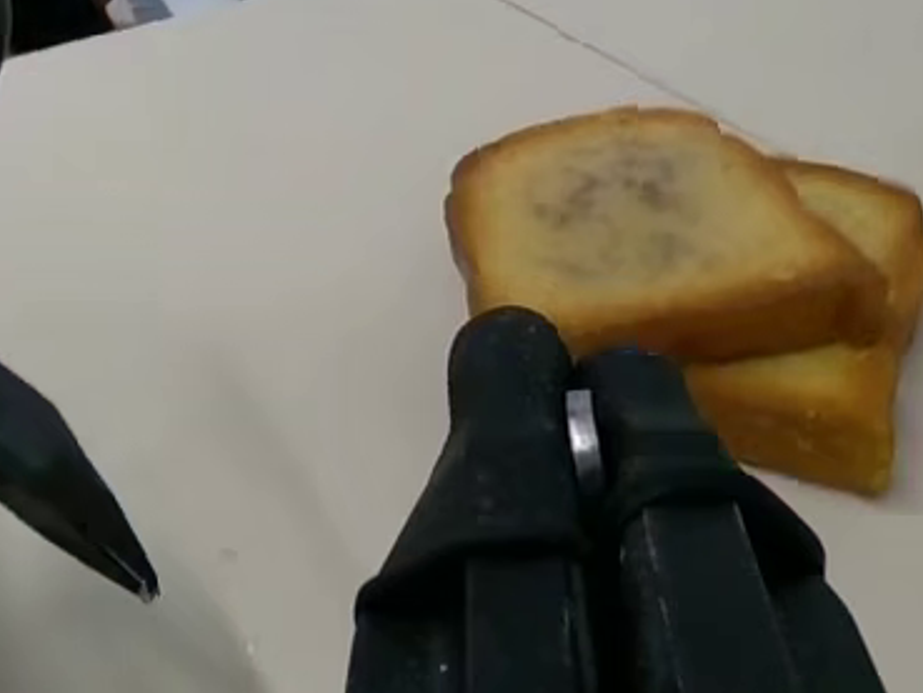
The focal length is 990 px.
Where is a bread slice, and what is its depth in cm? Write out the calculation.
Location: (636, 226)
Edge pixels: (451, 233), (836, 233)
Size in the image = 836 - 451 = 385 px
Real size: about 11.2 cm
Depth = focal length * real size / size in the image = 990 * 11.2 / 385 = 28.8 cm
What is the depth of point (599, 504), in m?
0.075
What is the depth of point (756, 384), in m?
0.257
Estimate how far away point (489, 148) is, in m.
0.347
